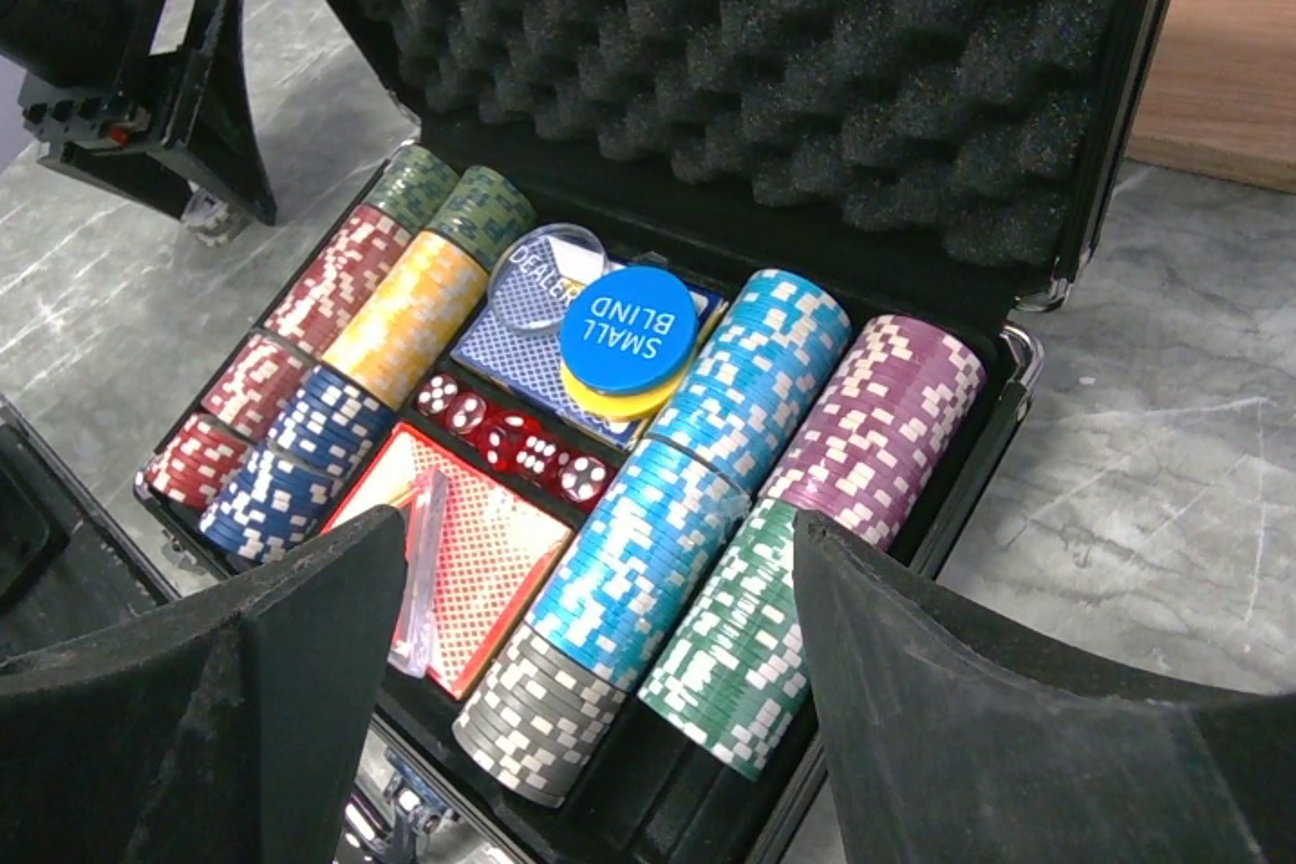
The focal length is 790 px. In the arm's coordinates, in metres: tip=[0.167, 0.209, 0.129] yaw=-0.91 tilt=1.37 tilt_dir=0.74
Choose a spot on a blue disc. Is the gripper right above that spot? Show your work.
Blue disc: pixel (629, 322)
Spot straight below the gripper: (705, 622)
Error right in the image ~ -0.023 m
Error up in the image ~ 0.107 m
Image right, in the arm's axes = (cos(yaw), sin(yaw)) = (cos(-0.91), sin(-0.91)) = (0.614, -0.790)
Image up, in the arm's axes = (-sin(yaw), cos(yaw)) = (0.790, 0.614)
Move = error right * image right + error up * image up = -0.023 * (0.614, -0.790) + 0.107 * (0.790, 0.614) = (0.070, 0.084) m
Target = tip + move = (0.167, 0.209) + (0.070, 0.084) = (0.237, 0.293) m
Distance to move = sqrt(0.070**2 + 0.084**2) = 0.109 m
Lined up (within 0.02 m)? 0.109 >= 0.02, so no
